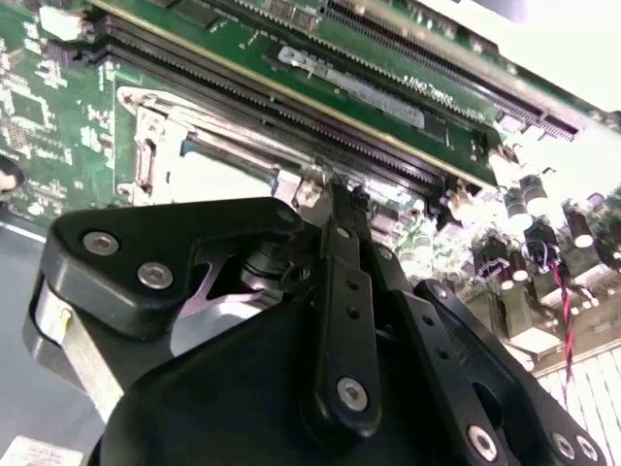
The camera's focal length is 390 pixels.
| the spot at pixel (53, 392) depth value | 18.5 cm |
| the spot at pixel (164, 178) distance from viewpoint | 17.1 cm |
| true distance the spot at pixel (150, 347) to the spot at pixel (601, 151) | 15.1 cm |
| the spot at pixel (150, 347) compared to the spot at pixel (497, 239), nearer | the spot at pixel (150, 347) |
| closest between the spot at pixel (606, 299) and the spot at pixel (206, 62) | the spot at pixel (206, 62) |
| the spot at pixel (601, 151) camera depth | 13.1 cm |
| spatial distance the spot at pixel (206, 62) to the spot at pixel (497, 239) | 13.7 cm |
